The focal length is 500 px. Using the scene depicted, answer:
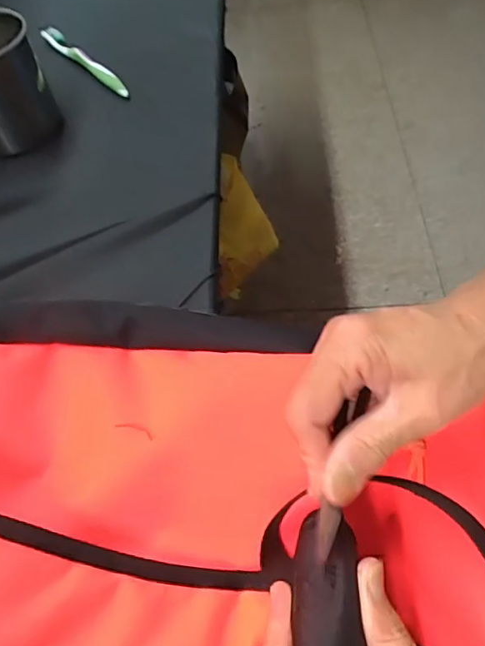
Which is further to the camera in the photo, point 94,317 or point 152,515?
point 94,317

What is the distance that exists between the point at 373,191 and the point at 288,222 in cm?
28.1

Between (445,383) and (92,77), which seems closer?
(445,383)

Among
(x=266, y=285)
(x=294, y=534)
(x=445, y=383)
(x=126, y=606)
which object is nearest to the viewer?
(x=445, y=383)

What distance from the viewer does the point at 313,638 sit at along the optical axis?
194 millimetres

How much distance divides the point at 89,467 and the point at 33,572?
61 mm

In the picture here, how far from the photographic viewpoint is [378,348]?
0.722ft

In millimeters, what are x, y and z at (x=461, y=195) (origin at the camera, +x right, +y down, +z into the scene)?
(635, -371, 1458)

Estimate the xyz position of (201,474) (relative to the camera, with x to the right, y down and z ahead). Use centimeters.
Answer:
(-2.3, 8.7, 28.6)

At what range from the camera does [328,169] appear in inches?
62.29

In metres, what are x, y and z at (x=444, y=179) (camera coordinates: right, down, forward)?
(0.600, -0.427, 1.493)

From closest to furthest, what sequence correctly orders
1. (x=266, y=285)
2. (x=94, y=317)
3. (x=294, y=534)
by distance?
1. (x=294, y=534)
2. (x=94, y=317)
3. (x=266, y=285)

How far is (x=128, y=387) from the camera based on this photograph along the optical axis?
30.8cm

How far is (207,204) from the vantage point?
1.424 ft

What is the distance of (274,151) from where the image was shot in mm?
1628

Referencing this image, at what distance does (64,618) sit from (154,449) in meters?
0.091

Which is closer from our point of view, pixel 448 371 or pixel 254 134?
pixel 448 371

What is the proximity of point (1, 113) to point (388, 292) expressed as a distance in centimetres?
104.7

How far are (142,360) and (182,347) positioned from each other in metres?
0.027

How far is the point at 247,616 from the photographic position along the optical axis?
251mm

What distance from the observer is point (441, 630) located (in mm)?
253

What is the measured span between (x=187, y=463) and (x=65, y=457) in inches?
2.75

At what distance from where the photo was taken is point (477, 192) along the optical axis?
57.53 inches
